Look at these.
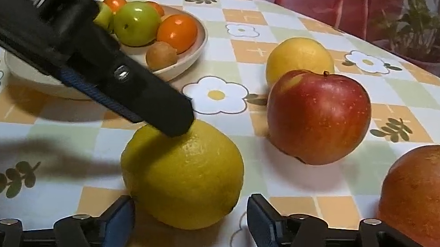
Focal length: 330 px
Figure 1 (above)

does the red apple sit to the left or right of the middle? Right
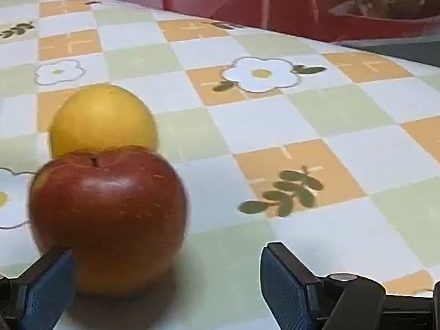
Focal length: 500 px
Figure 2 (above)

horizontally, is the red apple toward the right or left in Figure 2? Left
